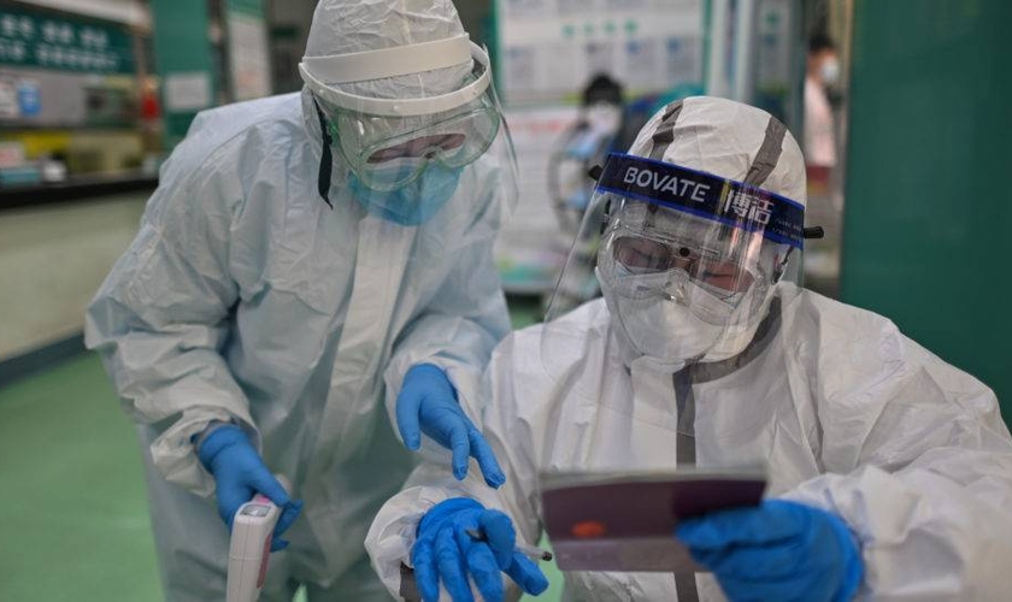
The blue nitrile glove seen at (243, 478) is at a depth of 110 centimeters.
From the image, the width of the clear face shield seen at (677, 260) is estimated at 25 centimeters.
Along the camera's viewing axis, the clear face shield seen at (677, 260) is 99 centimeters out.
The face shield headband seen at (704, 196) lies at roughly 95 centimeters from the camera.
